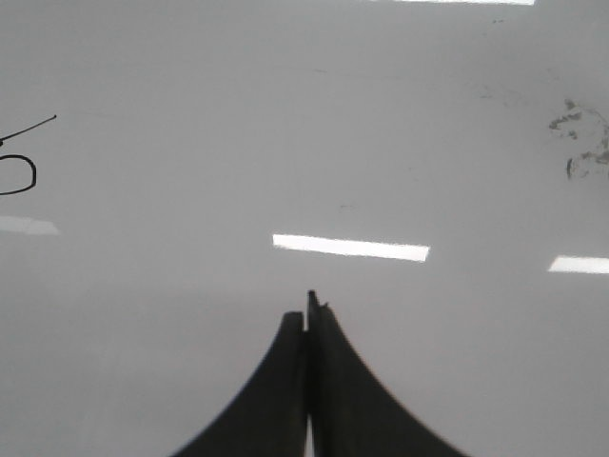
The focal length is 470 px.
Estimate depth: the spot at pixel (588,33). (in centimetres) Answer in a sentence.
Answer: The spot at pixel (588,33) sits about 34.4 cm away.
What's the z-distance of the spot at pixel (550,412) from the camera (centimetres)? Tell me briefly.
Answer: Looks like 31.4 cm.
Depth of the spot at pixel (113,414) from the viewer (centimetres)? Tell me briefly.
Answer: Close to 32.0 cm.
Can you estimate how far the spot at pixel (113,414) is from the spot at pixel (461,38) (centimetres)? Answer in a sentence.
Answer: My estimate is 36.1 cm.
